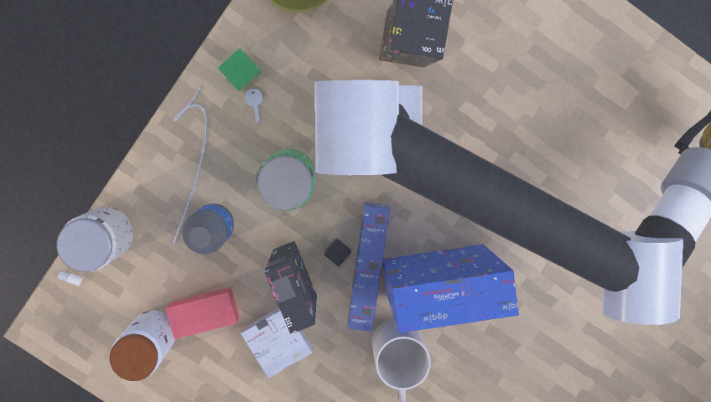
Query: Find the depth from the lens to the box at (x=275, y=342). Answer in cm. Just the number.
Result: 120.4
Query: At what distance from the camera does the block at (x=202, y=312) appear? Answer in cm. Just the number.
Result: 118.7
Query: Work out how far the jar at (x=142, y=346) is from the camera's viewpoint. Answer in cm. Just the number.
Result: 108.8
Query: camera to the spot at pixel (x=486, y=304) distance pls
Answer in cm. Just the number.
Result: 102.9
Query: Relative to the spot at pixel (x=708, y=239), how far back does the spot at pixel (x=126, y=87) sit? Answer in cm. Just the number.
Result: 65.8
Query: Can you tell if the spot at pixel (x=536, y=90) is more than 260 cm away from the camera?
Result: No.
